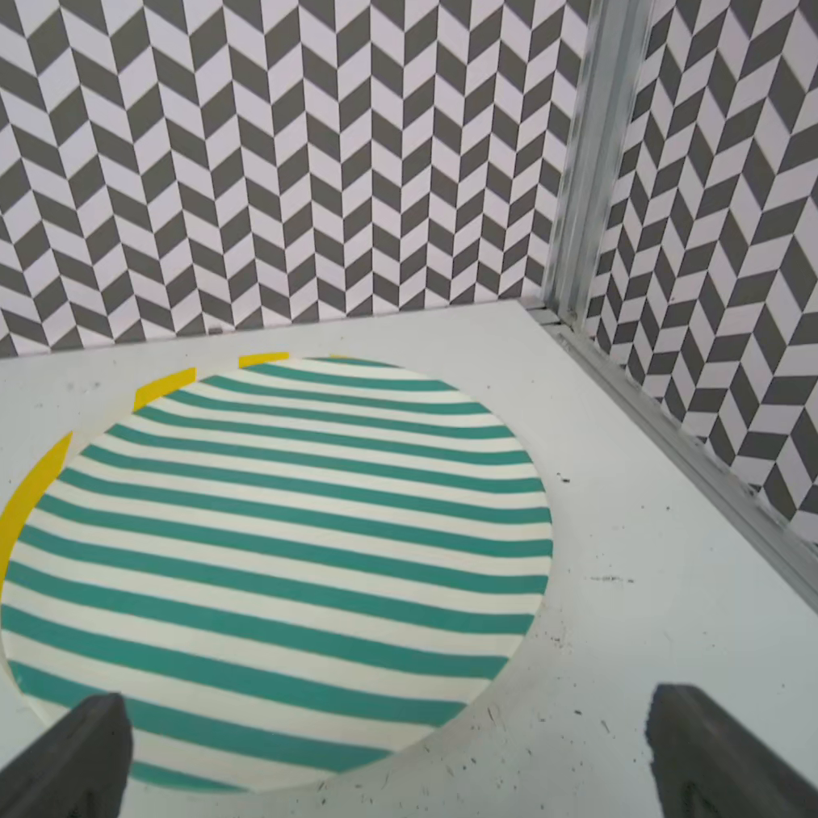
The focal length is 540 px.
Give the horizontal offset in the image from the fingertips to the striped plate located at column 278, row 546.
=> 2.8 centimetres left.
What's the forward offset of the striped plate from the fingertips along the tool axis?
=> Around 14.3 centimetres.
